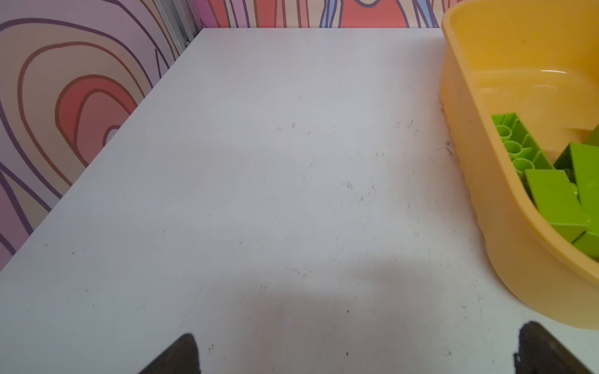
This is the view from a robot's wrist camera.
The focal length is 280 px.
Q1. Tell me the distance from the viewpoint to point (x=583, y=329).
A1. 12.8 cm

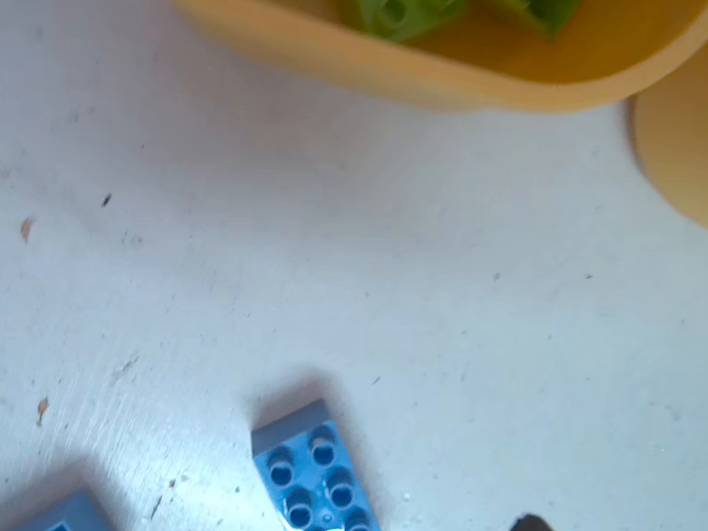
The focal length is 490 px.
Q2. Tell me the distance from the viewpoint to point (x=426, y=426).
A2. 19.9 cm

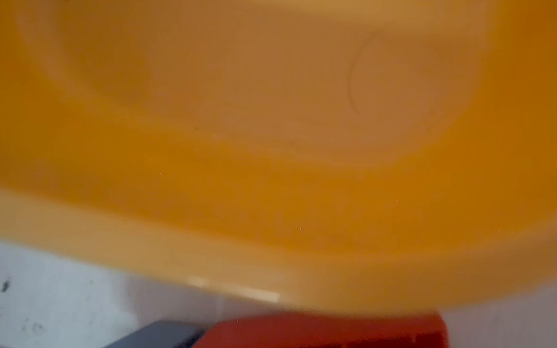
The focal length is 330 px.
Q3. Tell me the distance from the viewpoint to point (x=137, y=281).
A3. 11.2 cm

